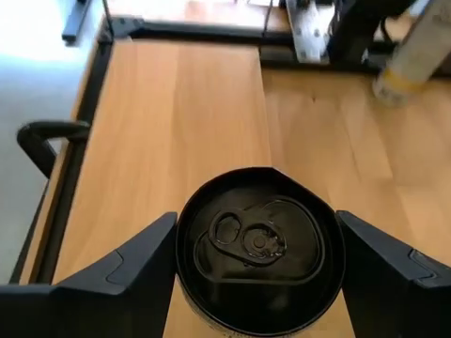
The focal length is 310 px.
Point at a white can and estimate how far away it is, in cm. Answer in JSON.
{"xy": [449, 17], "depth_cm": 34.3}
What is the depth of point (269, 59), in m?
0.461
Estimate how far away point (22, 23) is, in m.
1.803
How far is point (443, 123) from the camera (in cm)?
44.4
